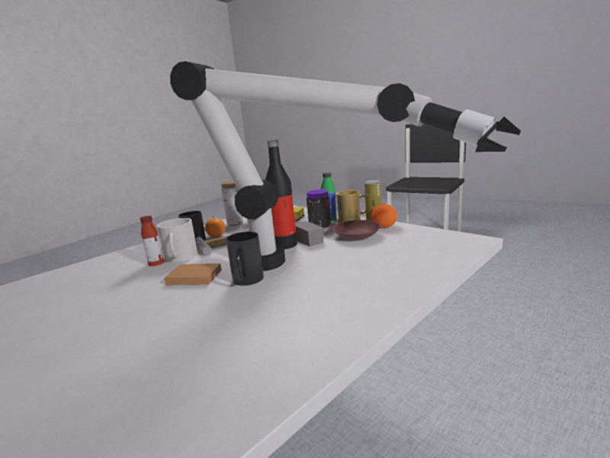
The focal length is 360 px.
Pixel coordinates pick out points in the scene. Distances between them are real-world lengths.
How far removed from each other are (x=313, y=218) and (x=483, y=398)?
2.780 feet

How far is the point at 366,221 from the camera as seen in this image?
110.8 centimetres

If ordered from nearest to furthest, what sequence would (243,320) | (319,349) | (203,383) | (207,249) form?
(203,383) → (319,349) → (243,320) → (207,249)

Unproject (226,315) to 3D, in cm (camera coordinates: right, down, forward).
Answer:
(-15.3, 16.8, 69.2)

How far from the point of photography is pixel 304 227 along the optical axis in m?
1.037

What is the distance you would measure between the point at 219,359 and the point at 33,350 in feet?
1.163

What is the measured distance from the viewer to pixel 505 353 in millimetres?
1430

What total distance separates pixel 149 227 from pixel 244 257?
0.332 m

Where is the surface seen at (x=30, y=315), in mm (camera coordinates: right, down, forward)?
(-588, 185, 765)

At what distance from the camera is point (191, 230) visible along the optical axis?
1004 mm

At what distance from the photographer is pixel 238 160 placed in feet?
2.717

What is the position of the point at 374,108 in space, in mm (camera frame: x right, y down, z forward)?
(152, -267, 789)

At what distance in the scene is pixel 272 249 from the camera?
895mm

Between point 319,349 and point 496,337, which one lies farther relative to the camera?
point 496,337

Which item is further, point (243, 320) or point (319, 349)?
point (243, 320)

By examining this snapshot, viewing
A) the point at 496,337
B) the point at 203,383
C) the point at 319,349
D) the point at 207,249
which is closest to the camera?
the point at 203,383

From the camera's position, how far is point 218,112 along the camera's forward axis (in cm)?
81.3

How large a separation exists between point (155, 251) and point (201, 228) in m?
0.203

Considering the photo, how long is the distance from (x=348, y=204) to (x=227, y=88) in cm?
53.8

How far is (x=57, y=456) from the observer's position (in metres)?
0.419

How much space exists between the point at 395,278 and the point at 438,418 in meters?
0.678

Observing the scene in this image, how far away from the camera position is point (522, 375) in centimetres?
130.4
